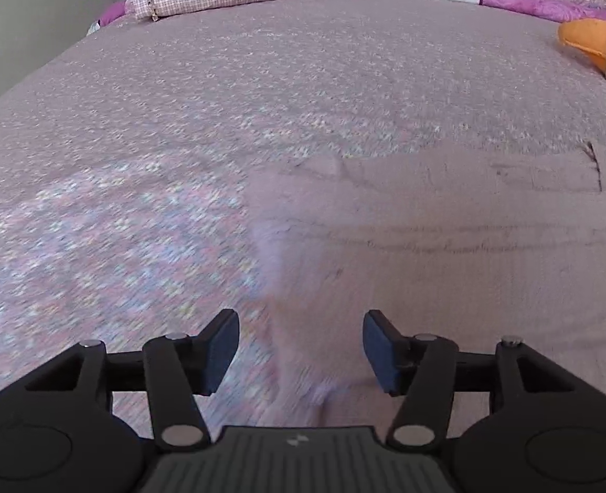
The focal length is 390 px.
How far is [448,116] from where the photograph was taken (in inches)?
15.08

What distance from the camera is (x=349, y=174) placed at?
31.8cm

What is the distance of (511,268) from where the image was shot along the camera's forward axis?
0.242 metres

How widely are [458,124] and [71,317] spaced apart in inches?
15.38

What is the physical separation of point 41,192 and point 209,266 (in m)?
0.216

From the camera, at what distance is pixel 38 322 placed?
0.752 feet

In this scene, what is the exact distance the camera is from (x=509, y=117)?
38.3 centimetres

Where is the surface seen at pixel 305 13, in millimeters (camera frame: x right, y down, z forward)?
(5, -473, 699)

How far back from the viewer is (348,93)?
1.393 feet

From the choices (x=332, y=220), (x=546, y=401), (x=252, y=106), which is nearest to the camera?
(x=546, y=401)

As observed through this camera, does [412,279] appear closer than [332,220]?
Yes

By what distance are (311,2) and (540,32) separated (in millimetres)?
529

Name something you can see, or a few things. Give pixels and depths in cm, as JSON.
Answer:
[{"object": "floral bedspread", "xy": [90, 223], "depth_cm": 29.6}, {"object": "single pink knitted garment", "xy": [484, 234], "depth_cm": 26.5}]

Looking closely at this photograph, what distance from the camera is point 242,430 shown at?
6.3cm

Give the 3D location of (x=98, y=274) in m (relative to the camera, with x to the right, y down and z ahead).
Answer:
(-0.149, 0.022, 0.259)

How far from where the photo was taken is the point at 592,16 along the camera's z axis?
2.358ft

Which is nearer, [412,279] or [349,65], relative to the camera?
[412,279]

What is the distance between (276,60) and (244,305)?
403 millimetres
